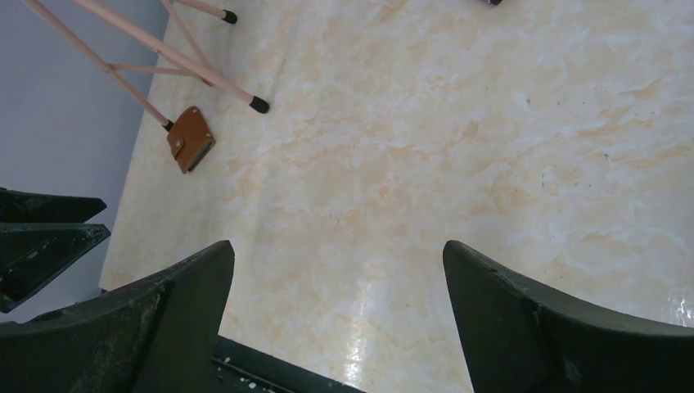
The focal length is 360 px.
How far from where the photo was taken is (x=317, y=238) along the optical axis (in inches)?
16.97

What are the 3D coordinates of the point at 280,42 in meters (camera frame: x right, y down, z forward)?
(-0.105, -0.245, 0.551)

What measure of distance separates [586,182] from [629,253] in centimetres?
6.4

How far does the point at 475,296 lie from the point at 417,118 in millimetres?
310

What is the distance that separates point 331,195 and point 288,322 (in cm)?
16.3

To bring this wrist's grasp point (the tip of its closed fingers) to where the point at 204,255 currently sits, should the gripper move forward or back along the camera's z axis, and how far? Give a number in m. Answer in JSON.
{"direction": "back", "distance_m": 0.030}

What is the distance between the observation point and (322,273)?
0.417 meters

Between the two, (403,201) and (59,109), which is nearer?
(403,201)

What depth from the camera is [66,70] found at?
660mm

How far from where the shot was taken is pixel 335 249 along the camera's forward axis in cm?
41.4

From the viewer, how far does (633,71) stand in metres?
0.298

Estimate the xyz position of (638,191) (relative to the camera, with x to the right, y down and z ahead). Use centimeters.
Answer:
(23.2, -0.6, 27.8)

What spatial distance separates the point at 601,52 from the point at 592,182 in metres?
0.120

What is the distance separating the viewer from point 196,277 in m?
0.109

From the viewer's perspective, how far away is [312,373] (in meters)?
0.396

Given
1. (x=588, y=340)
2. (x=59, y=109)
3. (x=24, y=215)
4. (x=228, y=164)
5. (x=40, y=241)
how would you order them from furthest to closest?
1. (x=59, y=109)
2. (x=228, y=164)
3. (x=24, y=215)
4. (x=40, y=241)
5. (x=588, y=340)

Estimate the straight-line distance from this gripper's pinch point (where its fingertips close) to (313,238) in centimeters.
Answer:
28.8

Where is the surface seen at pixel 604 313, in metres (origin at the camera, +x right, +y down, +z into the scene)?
(0.057, 0.025, 0.078)

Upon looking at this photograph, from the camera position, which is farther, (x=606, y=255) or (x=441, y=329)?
(x=441, y=329)

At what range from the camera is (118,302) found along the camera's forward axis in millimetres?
81

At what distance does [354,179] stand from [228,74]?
0.339 metres

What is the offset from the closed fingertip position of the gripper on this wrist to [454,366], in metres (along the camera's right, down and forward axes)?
(0.101, 0.131, 0.170)

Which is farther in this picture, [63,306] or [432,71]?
[63,306]

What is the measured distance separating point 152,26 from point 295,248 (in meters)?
0.686

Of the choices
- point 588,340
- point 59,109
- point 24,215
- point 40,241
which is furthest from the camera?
point 59,109

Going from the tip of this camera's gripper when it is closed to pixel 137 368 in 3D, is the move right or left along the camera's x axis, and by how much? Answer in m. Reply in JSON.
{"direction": "left", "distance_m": 0.043}

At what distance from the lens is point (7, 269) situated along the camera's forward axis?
264mm
